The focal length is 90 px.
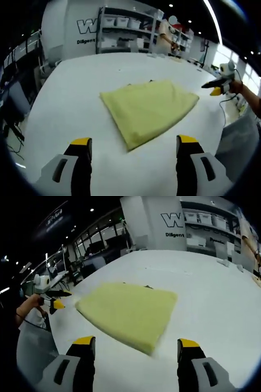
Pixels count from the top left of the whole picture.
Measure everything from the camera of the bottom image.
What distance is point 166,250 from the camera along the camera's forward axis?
857mm

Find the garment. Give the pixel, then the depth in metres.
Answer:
(129, 312), 0.260 metres

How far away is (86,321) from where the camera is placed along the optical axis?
273mm

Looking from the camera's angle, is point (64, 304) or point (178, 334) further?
point (64, 304)

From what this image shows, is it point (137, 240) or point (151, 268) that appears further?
point (137, 240)

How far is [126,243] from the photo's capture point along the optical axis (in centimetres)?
235.1

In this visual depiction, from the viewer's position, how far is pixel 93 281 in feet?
1.818

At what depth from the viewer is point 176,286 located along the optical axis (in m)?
0.308

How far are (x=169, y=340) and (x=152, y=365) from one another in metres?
0.070

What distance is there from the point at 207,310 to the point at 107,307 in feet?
1.095

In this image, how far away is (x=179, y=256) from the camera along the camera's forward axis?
1.975 feet

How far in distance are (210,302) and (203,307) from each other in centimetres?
4.3

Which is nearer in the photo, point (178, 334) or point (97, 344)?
point (178, 334)

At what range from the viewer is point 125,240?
230.8 centimetres

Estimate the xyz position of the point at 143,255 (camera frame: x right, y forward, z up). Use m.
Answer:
(0.120, 0.785, 0.366)

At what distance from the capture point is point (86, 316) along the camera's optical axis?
0.288 metres

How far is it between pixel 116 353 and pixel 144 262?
601 mm

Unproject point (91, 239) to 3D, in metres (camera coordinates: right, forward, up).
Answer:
(-2.289, 3.969, 3.146)
